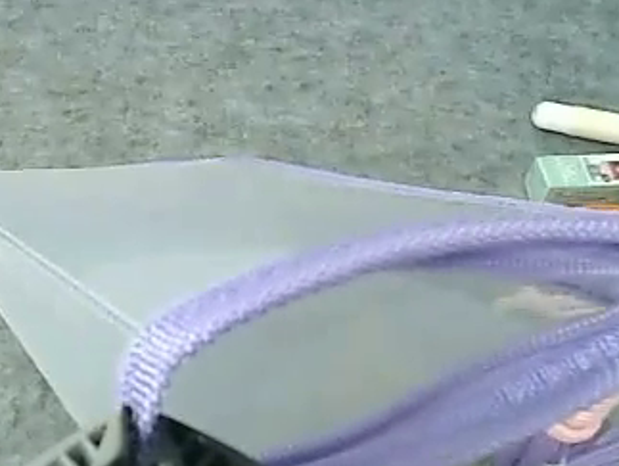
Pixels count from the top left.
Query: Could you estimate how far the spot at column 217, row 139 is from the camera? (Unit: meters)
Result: about 0.357 meters
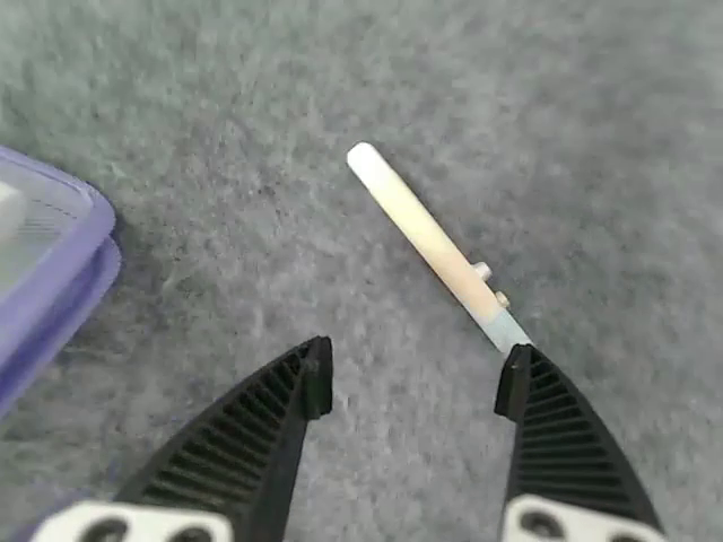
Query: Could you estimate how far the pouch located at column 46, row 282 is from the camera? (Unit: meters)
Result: about 0.145 meters
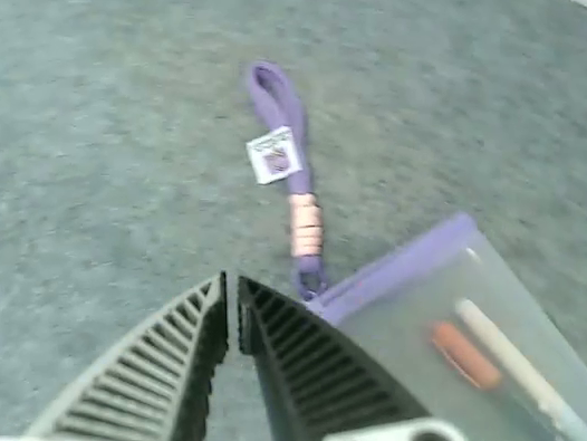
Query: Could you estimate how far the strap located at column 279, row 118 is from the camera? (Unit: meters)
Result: about 0.327 meters
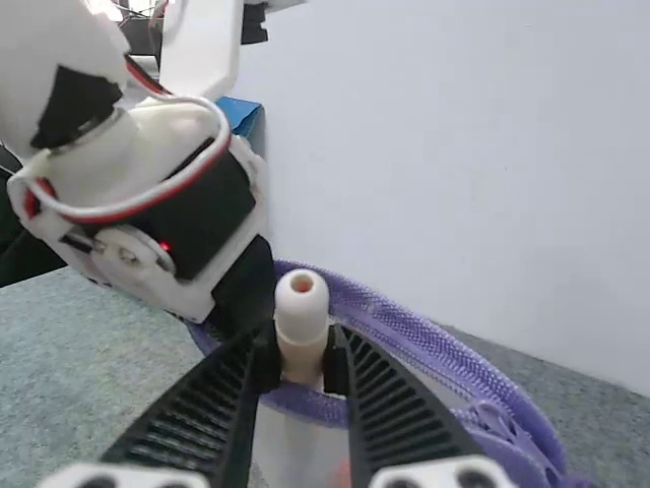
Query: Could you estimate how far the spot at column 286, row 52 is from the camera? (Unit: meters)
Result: about 0.544 meters
